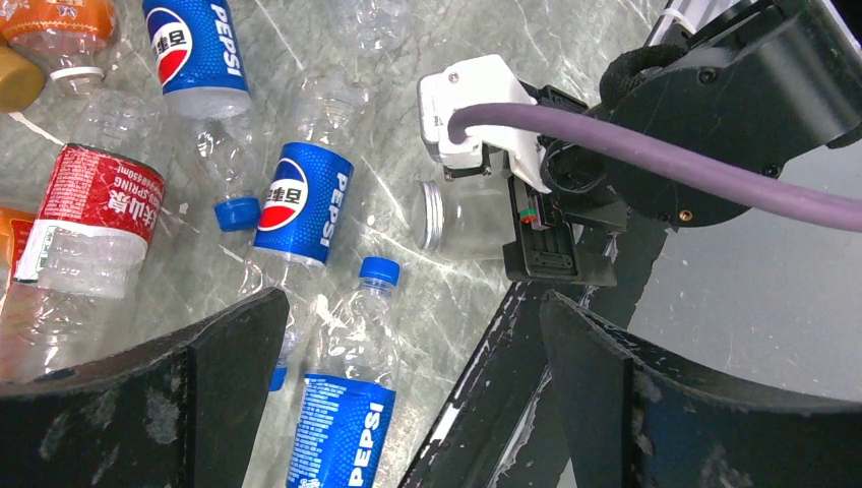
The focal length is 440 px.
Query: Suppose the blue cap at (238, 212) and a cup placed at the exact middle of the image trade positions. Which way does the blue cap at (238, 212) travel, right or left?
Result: right
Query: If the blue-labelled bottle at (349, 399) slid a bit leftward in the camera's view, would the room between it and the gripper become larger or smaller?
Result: larger
